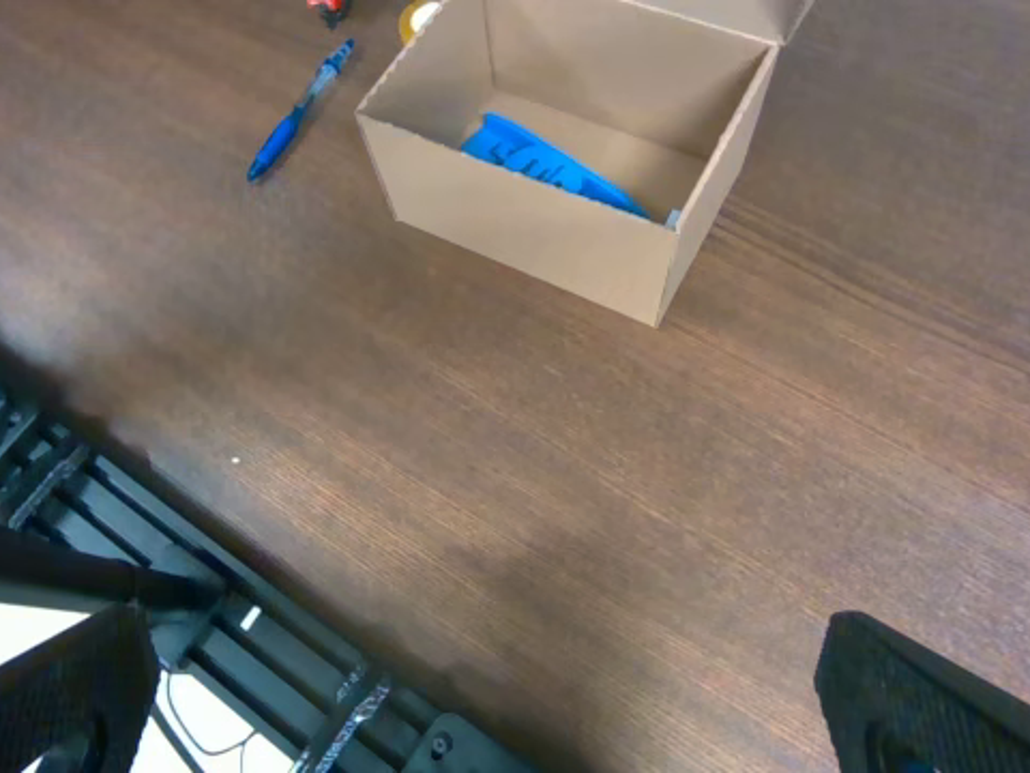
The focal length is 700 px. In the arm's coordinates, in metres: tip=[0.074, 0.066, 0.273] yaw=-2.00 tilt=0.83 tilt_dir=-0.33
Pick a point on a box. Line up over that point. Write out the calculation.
Box: pixel (631, 78)
Spot straight below the gripper: (550, 667)
Offset right in the picture ~ 0.061 m
Offset up in the picture ~ 0.350 m
Picture right, in the arm's axes = (cos(yaw), sin(yaw)) = (cos(-2.00), sin(-2.00)) = (-0.416, -0.909)
Picture up, in the arm's axes = (-sin(yaw), cos(yaw)) = (0.909, -0.416)
Move = offset right * picture right + offset up * picture up = 0.061 * (-0.416, -0.909) + 0.350 * (0.909, -0.416) = (0.293, -0.201) m
New position = tip + move = (0.074, 0.066) + (0.293, -0.201) = (0.367, -0.135) m
Distance to move = sqrt(0.293**2 + (-0.201)**2) = 0.355 m
Lined up already (within 0.02 m)? 0.355 >= 0.02, so no
